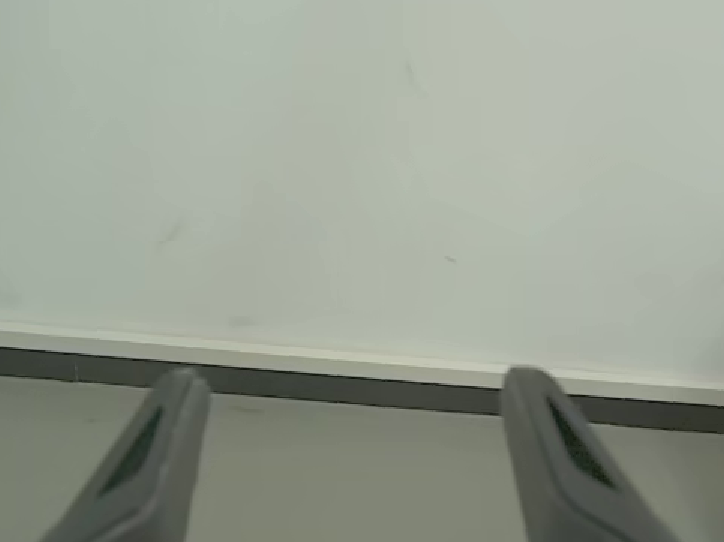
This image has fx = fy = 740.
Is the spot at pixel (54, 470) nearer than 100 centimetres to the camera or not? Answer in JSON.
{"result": true}
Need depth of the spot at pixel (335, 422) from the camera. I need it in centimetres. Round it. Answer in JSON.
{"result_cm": 81}
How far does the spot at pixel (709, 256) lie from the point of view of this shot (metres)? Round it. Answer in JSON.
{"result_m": 0.76}
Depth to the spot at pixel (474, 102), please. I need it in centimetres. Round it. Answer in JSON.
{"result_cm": 68}
